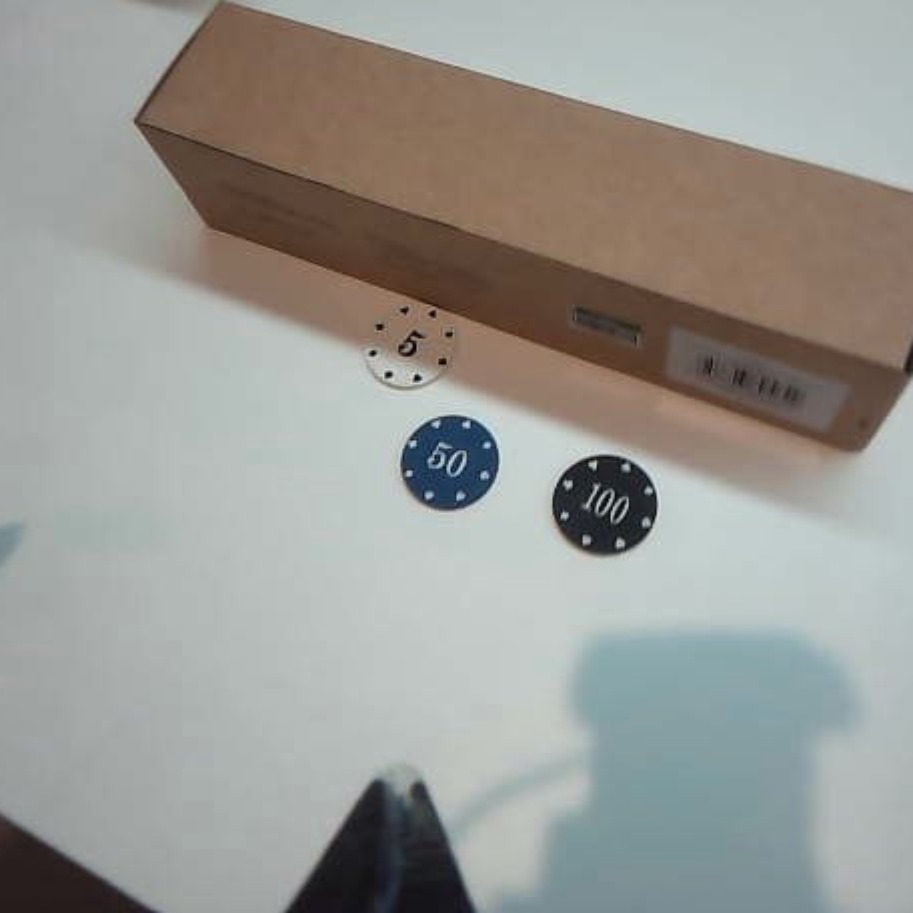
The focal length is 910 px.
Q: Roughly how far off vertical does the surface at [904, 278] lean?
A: 89 degrees
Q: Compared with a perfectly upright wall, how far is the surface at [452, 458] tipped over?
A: 90 degrees
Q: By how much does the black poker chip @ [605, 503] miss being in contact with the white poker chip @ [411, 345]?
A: 6.6 cm
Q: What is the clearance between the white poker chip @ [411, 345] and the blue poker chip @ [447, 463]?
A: 1.6 cm
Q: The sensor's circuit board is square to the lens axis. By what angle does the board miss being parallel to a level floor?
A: 21 degrees
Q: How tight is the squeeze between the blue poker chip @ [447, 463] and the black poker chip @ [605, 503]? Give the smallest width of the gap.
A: 2.4 cm
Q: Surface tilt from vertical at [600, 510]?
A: 90 degrees
